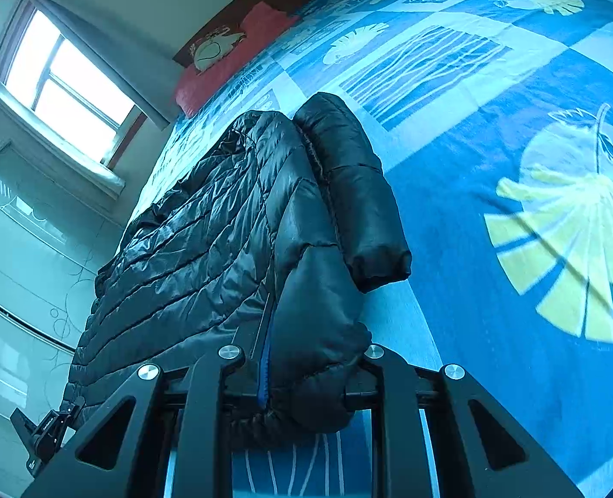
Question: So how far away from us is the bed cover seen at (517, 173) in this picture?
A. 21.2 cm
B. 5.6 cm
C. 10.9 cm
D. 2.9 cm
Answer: C. 10.9 cm

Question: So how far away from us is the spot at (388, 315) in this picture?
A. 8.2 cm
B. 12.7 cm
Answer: B. 12.7 cm

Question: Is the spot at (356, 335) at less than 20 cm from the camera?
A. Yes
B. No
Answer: A. Yes

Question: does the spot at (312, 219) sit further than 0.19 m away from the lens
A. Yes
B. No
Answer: B. No

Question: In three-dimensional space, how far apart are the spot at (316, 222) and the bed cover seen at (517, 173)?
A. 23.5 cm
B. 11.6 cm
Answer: B. 11.6 cm

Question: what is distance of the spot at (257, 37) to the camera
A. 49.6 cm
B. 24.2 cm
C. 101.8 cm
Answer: C. 101.8 cm

